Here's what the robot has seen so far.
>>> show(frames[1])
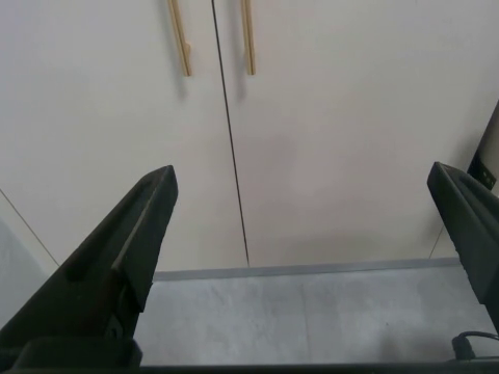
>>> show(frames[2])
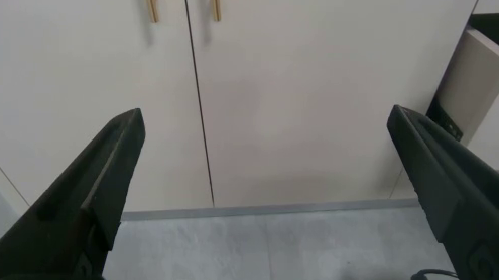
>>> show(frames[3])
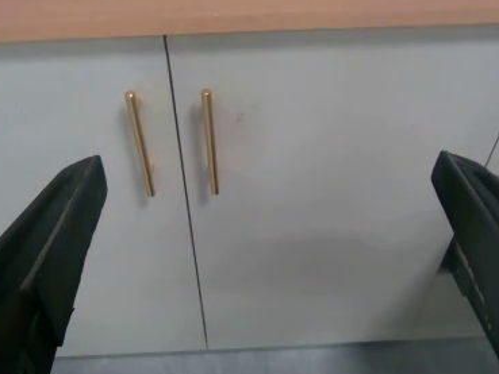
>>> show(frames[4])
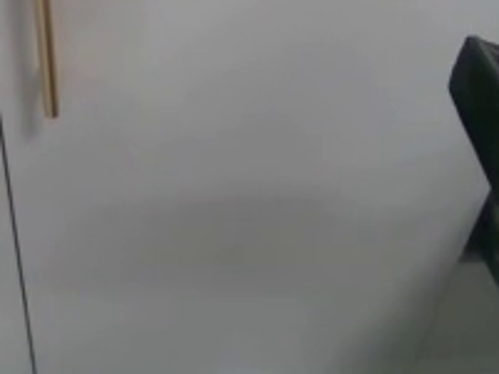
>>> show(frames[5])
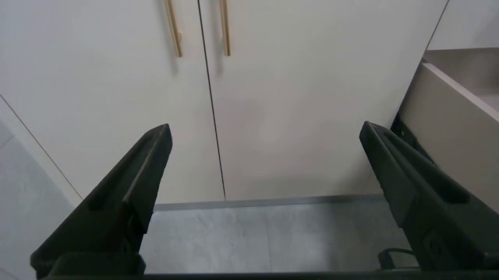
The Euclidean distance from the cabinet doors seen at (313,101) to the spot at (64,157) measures 58cm.
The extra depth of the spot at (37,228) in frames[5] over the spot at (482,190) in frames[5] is 17cm.
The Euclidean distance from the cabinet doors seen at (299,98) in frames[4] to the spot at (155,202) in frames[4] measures 15cm.
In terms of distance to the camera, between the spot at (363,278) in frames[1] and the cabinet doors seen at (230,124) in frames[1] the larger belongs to the spot at (363,278) in frames[1].
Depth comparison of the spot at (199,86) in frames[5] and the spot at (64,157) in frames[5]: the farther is the spot at (64,157) in frames[5].
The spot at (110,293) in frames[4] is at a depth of 74cm.
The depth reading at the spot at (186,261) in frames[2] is 74cm.
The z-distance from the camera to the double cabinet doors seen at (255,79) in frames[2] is 51cm.
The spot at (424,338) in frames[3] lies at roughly 91cm from the camera.
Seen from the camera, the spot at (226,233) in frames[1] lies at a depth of 66cm.
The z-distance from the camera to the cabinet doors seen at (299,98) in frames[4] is 60cm.
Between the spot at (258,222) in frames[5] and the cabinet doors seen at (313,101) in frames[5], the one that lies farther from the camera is the spot at (258,222) in frames[5].
